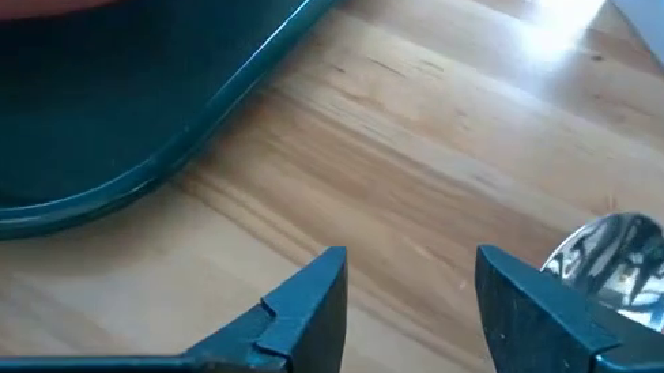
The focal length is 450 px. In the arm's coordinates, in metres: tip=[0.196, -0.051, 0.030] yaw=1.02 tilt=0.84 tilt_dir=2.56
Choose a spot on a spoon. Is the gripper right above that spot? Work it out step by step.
Spoon: at (610, 262)
Spot straight below the gripper: (401, 310)
Gap right in the picture ≈ 0.069 m
Gap up in the picture ≈ 0.013 m
Picture right, in the arm's axes = (cos(yaw), sin(yaw)) = (cos(1.02), sin(1.02)) = (0.523, 0.852)
Picture up, in the arm's axes = (-sin(yaw), cos(yaw)) = (-0.852, 0.523)
Move = gap right × picture right + gap up × picture up = 0.069 × (0.523, 0.852) + 0.013 × (-0.852, 0.523) = (0.025, 0.066) m
Target = tip + move = (0.196, -0.051) + (0.025, 0.066) = (0.221, 0.015) m
Distance to move = √(0.025² + 0.066²) = 0.071 m
Lined up (within 0.02 m)? 0.071 ≥ 0.02, so no
